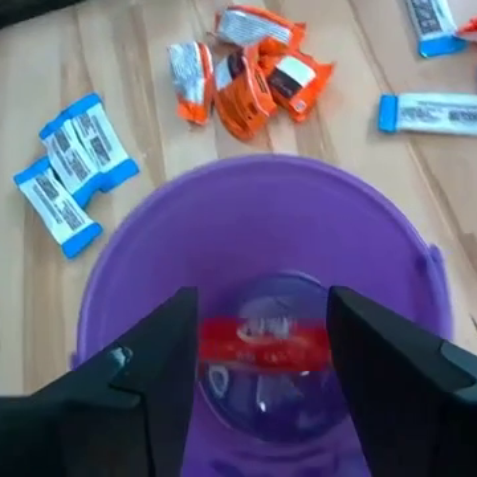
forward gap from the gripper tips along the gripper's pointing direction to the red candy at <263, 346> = 118 mm.
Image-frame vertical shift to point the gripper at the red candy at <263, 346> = Down.
